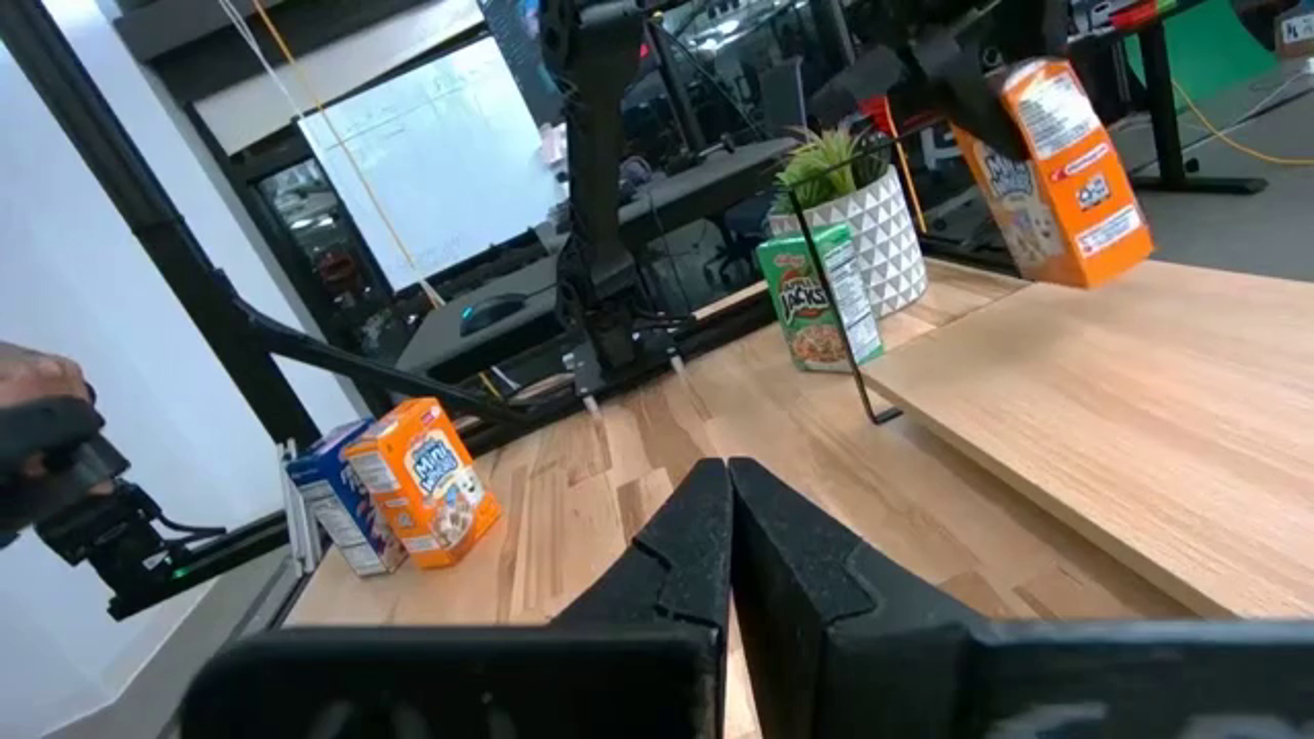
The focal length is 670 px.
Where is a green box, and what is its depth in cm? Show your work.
Location: (809, 321)
Endpoints: (800, 234), (843, 369)
Size in pixels = √((843 - 800)² + (369 - 234)²) = 142 px
Real size ≈ 12.2 cm
Distance = focal length · real size / size in pixels = 670 · 12.2 / 142 = 57.6 cm
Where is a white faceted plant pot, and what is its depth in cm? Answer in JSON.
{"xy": [873, 208], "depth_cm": 62.0}
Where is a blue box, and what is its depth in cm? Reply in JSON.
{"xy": [339, 503], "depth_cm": 55.5}
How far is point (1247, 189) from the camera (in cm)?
246.6
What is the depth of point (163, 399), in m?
2.588
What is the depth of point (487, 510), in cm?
59.6
